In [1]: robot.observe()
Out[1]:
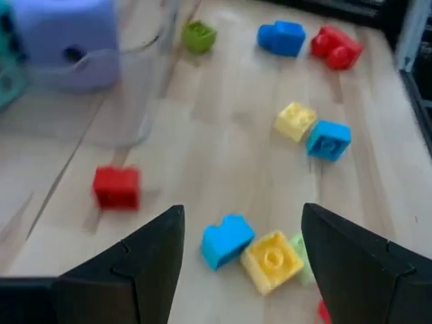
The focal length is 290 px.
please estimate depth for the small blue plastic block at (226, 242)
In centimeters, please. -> 19.7 centimeters
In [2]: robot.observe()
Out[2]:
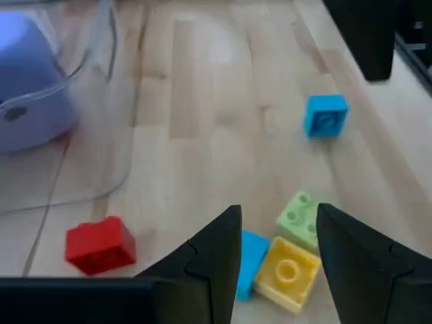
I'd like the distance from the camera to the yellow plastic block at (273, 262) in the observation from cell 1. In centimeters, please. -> 20.8 centimeters
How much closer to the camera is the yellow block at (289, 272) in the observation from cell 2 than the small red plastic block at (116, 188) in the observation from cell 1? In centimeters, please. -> 3.1 centimeters
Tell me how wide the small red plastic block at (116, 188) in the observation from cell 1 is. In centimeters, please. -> 3.3 centimeters
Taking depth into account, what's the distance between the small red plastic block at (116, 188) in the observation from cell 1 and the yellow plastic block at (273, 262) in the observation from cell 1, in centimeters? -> 12.3 centimeters
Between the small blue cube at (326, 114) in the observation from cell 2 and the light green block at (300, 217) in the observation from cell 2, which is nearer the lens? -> the light green block
